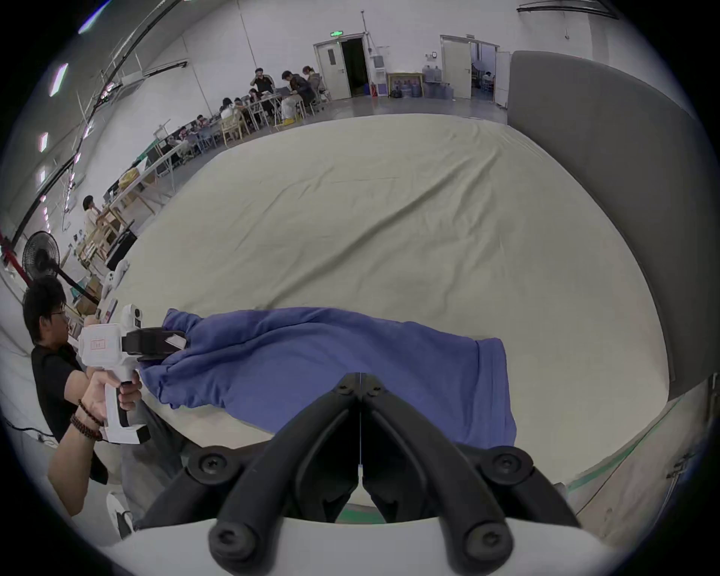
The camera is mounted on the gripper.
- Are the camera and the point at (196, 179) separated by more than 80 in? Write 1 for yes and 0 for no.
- 0
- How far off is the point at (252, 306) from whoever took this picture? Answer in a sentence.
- The z-distance from the camera to the point at (252, 306) is 12.5 in.
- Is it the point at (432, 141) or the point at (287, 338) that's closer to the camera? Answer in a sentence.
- Between the point at (432, 141) and the point at (287, 338), the one that comes first in depth is the point at (287, 338).
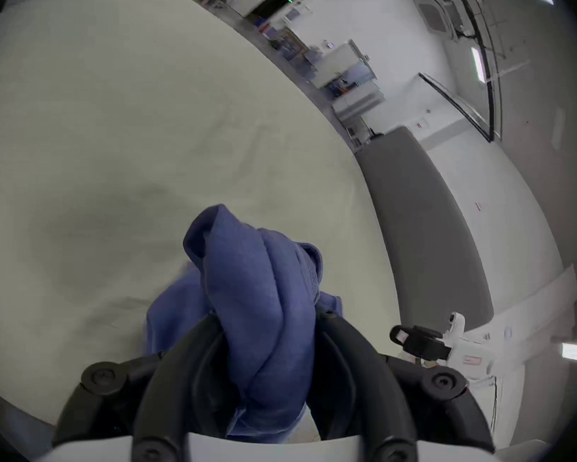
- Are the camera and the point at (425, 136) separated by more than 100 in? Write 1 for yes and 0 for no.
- 1
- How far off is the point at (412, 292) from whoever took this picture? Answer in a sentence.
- The z-distance from the camera to the point at (412, 292) is 35.9 in.
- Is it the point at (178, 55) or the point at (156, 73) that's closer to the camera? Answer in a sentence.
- Between the point at (178, 55) and the point at (156, 73), the one that comes first in depth is the point at (156, 73).
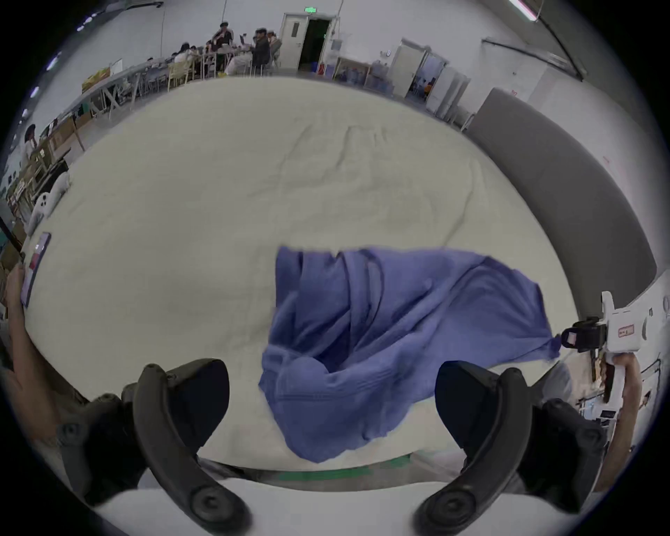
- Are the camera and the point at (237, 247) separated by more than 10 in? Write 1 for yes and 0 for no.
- 0
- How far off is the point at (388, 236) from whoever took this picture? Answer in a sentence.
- The z-distance from the camera to the point at (388, 236) is 10.0 in.
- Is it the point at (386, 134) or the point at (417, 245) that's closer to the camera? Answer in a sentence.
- Between the point at (386, 134) and the point at (417, 245), the one that comes first in depth is the point at (417, 245).
